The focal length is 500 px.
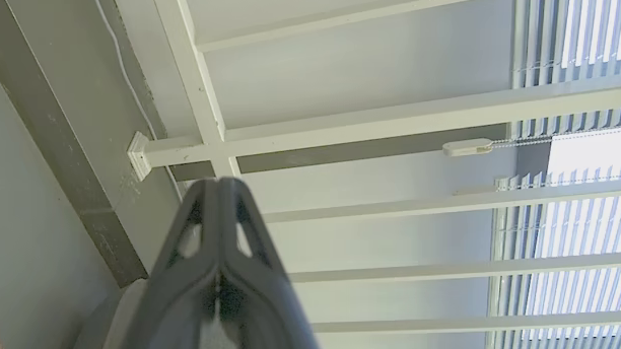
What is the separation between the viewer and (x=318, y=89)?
3.502 feet

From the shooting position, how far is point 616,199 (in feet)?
3.855

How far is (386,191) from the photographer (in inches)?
47.21

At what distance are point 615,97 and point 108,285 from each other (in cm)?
88.9

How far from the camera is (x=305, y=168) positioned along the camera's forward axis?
3.791 ft

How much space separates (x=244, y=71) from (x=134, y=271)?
468 millimetres

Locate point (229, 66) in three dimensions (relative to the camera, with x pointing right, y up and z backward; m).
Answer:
(-0.167, 0.228, -1.026)

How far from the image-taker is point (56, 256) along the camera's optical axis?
0.719 meters

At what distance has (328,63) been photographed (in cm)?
103.0

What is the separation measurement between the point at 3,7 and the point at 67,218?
13.90 inches

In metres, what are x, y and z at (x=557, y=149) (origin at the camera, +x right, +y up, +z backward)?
(0.484, 0.051, -1.105)

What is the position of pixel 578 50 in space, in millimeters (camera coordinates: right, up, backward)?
(452, 215, -949)

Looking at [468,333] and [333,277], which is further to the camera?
[468,333]

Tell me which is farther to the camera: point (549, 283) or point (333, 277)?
point (549, 283)

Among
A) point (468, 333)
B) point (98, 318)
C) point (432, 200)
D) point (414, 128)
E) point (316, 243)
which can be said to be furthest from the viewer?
point (468, 333)

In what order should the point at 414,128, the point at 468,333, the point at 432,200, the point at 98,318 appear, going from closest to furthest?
the point at 98,318
the point at 414,128
the point at 432,200
the point at 468,333

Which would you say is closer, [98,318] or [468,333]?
[98,318]

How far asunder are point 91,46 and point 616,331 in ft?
5.031

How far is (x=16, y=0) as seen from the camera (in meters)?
0.580

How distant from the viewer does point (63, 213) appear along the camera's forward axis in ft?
2.467

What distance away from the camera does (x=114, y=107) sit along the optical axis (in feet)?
2.727

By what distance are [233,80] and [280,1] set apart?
0.643 ft

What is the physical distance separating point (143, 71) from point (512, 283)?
1044 millimetres
